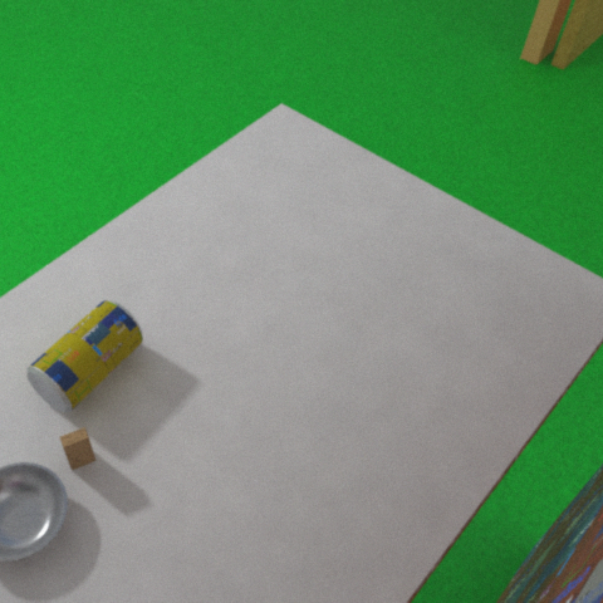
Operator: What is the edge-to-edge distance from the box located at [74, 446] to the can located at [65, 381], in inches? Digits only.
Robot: 1.6
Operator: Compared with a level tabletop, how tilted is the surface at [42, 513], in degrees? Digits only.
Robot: 3
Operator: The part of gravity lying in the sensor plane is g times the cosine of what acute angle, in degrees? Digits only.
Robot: 51
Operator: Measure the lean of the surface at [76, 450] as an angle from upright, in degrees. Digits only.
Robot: 1
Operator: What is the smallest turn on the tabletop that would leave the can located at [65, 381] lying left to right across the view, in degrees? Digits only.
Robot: 56
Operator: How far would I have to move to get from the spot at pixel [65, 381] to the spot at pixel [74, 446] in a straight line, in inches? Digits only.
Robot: 2.8
